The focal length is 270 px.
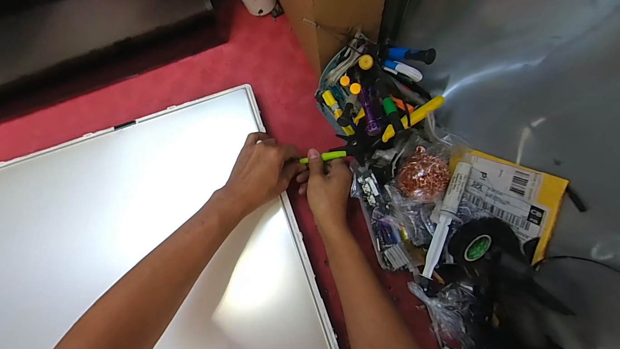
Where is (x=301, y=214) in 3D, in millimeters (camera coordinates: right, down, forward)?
(-13, 64, 439)

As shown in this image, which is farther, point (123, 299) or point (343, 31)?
point (343, 31)

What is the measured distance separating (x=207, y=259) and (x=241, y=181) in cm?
10.5

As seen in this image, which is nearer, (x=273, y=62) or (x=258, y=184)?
(x=258, y=184)

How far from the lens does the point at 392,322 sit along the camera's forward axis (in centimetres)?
34.9

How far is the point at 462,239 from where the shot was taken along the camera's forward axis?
334 mm

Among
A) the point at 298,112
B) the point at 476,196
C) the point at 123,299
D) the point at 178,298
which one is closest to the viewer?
the point at 123,299

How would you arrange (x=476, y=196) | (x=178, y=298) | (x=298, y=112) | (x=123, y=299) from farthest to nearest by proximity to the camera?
(x=298, y=112) → (x=476, y=196) → (x=178, y=298) → (x=123, y=299)

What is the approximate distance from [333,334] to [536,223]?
277mm

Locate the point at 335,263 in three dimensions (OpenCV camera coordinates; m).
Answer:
(0.035, 0.122, 0.374)

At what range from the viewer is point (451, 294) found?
37.9 centimetres

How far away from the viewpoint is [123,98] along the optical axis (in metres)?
0.507

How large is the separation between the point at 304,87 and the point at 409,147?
0.225 meters

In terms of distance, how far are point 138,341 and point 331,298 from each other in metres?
0.248

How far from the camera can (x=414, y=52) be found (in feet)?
1.022

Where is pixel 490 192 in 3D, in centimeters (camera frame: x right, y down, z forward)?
(21.4, 2.1, 32.5)

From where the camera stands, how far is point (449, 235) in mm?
329

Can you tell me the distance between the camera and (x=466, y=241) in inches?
13.04

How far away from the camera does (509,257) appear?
32.2 centimetres

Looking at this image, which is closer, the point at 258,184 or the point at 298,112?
the point at 258,184

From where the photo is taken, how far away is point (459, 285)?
1.263 ft

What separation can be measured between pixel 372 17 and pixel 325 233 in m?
0.293

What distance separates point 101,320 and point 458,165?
1.366 feet
